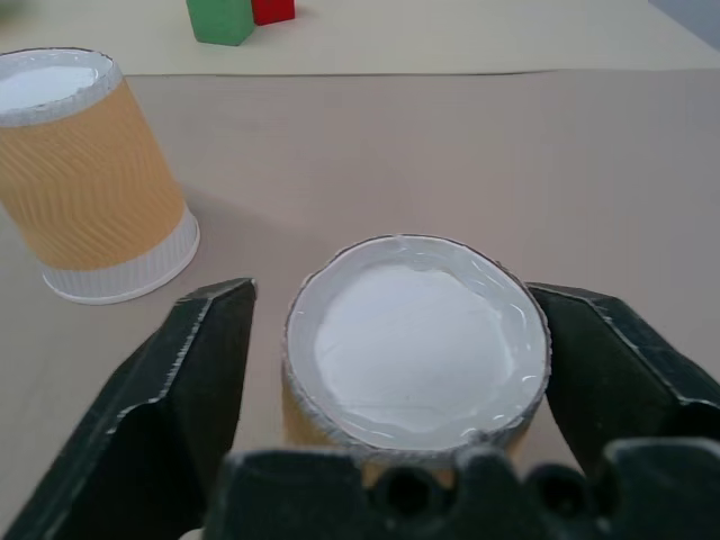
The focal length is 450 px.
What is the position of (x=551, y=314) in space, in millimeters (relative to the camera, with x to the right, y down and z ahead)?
(40, 9, 91)

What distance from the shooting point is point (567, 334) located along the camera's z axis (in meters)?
0.085

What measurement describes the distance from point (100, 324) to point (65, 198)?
0.180 feet

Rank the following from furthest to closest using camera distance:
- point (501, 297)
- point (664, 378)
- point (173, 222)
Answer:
1. point (173, 222)
2. point (501, 297)
3. point (664, 378)

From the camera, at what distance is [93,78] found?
0.536ft

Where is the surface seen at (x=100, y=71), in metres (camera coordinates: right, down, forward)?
(-0.096, -0.074, 0.166)

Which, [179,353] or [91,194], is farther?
[91,194]

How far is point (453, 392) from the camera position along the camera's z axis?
0.075 m

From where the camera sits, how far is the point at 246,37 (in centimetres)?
39.8

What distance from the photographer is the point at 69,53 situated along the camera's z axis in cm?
17.3

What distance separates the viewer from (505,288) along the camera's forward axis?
87 millimetres

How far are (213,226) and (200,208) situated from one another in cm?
1.7

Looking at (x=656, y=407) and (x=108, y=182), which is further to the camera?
(x=108, y=182)

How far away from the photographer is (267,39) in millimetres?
397

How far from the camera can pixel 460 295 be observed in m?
0.088

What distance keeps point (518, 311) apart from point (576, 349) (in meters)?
0.013

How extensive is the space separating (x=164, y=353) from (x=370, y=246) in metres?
0.047

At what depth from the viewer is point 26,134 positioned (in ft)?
0.491

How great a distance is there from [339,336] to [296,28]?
41.4 centimetres

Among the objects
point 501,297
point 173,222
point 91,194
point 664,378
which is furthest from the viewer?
point 173,222

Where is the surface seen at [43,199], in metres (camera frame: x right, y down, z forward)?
(-0.116, -0.026, 0.164)
